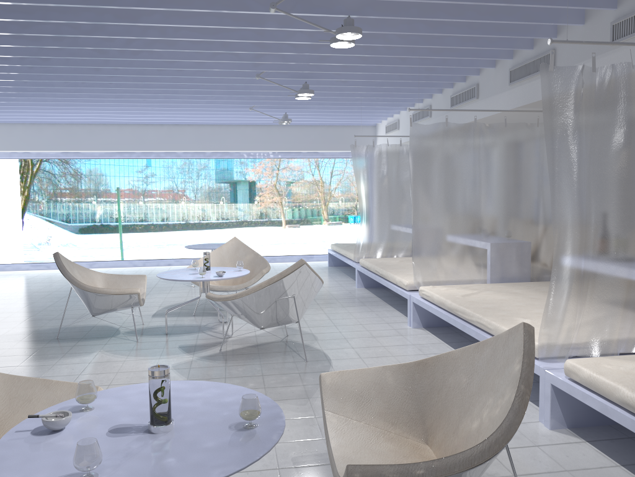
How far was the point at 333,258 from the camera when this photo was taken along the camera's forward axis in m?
9.36

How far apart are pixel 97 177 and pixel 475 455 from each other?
10758mm

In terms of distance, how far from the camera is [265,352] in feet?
14.1

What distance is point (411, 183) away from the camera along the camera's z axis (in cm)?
494

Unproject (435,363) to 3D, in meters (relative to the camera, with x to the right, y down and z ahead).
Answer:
(0.49, 0.52, 2.29)

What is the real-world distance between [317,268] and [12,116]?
17.3 feet

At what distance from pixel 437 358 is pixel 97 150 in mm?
8387

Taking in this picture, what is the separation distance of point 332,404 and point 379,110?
6.51m

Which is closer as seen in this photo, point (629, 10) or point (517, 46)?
point (629, 10)

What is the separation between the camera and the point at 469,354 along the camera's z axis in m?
2.16

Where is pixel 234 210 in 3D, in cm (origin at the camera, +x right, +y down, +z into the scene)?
(-174, -57, 1145)

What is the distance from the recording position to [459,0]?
3.56 m

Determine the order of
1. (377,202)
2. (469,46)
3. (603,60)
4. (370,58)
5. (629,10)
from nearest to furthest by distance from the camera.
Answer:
(629,10), (603,60), (469,46), (370,58), (377,202)

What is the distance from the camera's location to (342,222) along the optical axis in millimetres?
11827

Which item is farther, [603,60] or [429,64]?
[429,64]

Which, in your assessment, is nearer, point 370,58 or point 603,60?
point 603,60

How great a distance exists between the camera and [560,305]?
2866 mm

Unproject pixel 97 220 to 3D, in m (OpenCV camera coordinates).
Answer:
(-4.42, -0.36, 11.05)

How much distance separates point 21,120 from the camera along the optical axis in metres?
8.70

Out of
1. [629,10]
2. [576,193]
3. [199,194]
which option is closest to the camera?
[576,193]

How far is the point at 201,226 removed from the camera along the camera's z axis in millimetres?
11374

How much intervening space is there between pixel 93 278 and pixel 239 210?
6428 mm

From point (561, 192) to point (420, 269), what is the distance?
225 cm
